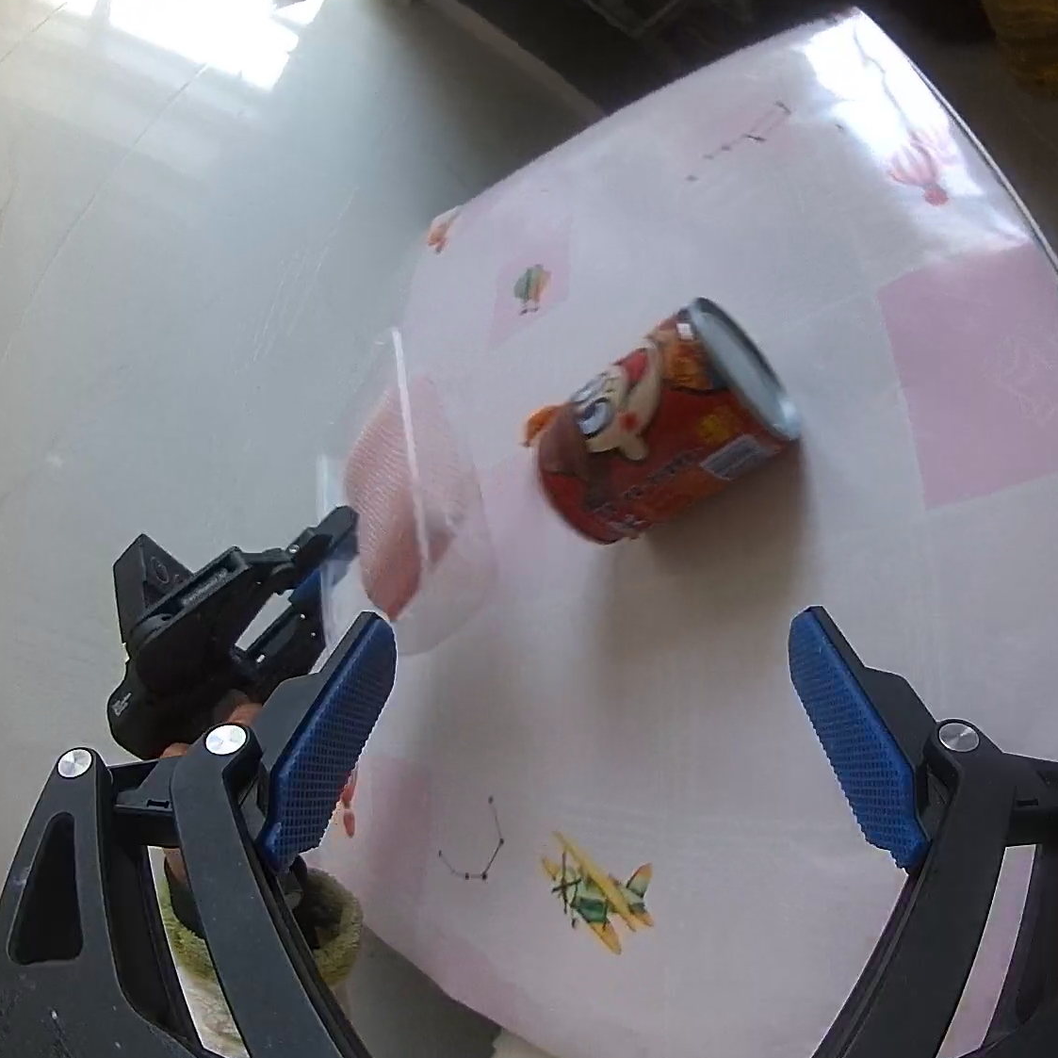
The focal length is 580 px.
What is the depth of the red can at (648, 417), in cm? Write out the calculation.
True span ≈ 5.9 cm
Opposite edges: (614, 362), (701, 502)
Apparent span = √((701 − 614)² + (502 − 362)²) = 165 px
Distance from the camera = focal length × true span ÷ apparent span = 580 × 5.9 ÷ 165 = 20.7 cm
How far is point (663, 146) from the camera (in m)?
0.365
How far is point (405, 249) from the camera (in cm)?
68.8
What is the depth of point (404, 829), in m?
0.293
